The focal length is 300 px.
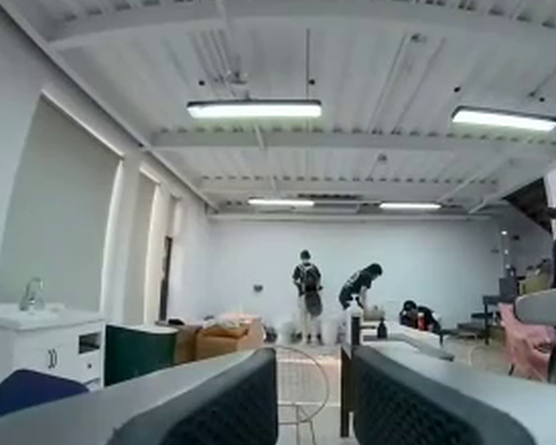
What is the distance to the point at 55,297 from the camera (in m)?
2.411

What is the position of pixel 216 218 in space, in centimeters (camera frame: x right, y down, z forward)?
(-104.1, -6.3, 511.2)

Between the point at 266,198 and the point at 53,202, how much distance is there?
2.984 meters

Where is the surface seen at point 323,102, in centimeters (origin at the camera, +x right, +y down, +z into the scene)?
(44.4, -120.3, 288.6)

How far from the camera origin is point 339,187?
4677mm

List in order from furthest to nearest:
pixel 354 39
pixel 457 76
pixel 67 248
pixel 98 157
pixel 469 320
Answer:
pixel 469 320, pixel 98 157, pixel 67 248, pixel 457 76, pixel 354 39

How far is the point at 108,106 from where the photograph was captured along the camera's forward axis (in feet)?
8.893

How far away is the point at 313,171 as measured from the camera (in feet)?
15.311

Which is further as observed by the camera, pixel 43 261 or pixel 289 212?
pixel 289 212

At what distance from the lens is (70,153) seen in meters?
2.556

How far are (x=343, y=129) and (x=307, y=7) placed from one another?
188.5 centimetres

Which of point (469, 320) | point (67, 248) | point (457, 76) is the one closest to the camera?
point (457, 76)

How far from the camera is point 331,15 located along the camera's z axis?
62.90 inches

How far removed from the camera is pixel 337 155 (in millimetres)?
4014

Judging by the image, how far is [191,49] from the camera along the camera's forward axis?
2211 millimetres

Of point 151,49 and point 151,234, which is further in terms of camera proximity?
point 151,234

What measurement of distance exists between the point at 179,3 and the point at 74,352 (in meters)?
2.536

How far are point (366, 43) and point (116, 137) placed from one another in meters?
2.816

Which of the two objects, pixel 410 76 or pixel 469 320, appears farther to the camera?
pixel 469 320

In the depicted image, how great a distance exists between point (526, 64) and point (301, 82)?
2.034 m

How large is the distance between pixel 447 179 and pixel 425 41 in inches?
124.68

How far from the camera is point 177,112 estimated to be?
321.5cm

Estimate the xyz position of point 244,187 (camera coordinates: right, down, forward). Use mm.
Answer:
(-537, -544, 4822)
